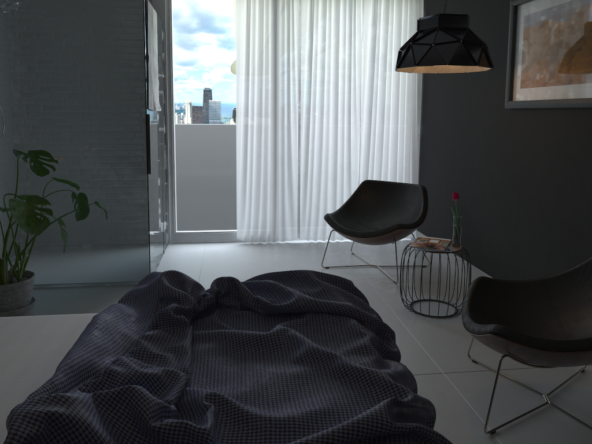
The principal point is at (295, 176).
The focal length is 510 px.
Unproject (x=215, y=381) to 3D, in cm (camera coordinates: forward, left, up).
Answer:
(150, 23, -60)

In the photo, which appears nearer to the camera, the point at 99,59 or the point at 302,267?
the point at 99,59

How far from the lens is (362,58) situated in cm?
498

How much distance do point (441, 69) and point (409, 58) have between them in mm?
501

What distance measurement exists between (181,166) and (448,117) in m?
2.56

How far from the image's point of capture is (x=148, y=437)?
47.4 inches

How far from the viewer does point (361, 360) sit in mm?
1542

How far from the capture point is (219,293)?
197 centimetres

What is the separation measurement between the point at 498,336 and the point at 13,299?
2665mm

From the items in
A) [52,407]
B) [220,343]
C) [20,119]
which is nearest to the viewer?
[52,407]

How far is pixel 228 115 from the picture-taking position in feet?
16.4

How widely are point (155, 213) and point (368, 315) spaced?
2751 mm

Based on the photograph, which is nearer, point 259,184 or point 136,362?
point 136,362

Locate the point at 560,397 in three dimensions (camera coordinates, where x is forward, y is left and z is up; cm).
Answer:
(236, -122, -102)

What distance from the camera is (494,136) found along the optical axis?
3.72 m

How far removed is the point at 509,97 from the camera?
3.47 meters

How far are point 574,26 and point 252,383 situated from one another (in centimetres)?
260

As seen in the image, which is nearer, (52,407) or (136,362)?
(52,407)

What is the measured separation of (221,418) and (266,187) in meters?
3.74

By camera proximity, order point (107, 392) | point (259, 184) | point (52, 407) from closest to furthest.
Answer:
point (52, 407) < point (107, 392) < point (259, 184)

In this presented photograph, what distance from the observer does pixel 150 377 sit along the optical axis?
55.1 inches

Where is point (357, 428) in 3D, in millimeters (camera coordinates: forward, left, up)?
(1149, -138, -566)

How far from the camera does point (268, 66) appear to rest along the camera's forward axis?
4.87m
